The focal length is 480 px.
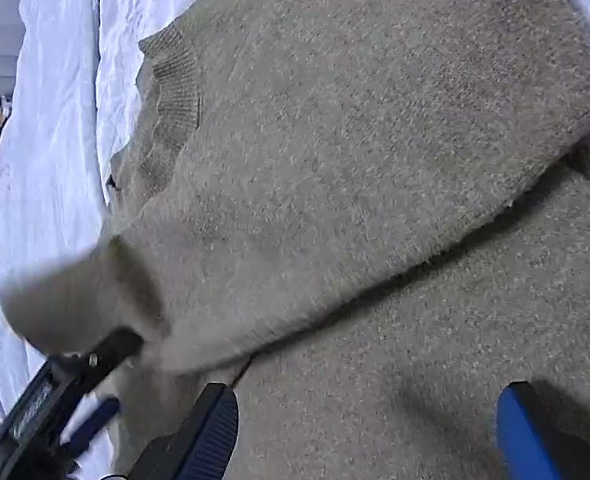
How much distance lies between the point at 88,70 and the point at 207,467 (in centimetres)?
48.6

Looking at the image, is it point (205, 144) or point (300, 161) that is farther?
point (205, 144)

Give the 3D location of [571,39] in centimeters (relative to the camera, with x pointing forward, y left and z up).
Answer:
(9.6, -6.5, 5.0)

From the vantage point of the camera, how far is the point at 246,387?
216mm

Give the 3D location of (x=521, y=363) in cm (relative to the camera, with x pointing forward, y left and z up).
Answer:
(11.3, -5.8, -3.2)

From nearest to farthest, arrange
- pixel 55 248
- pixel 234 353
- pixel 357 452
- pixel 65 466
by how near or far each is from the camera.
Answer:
pixel 357 452 → pixel 234 353 → pixel 65 466 → pixel 55 248

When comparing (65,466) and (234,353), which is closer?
(234,353)

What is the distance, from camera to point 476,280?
125 millimetres

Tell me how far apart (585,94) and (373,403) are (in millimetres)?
116

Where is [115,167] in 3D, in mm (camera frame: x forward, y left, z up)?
(350, 139, 55)

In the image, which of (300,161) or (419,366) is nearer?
(419,366)

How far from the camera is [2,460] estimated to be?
0.674 ft

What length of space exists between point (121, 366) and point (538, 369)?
1.009 feet

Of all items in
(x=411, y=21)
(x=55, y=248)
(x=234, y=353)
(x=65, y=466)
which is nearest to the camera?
(x=411, y=21)

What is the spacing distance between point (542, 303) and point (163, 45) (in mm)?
244

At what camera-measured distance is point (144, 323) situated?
279mm

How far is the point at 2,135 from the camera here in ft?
4.121

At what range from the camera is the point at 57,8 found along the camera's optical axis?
2.197ft

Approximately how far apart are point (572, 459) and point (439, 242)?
0.070m

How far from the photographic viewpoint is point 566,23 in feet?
0.318

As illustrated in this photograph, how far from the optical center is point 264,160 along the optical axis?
187mm

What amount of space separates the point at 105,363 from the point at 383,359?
0.579 feet

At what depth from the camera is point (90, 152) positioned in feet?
1.420
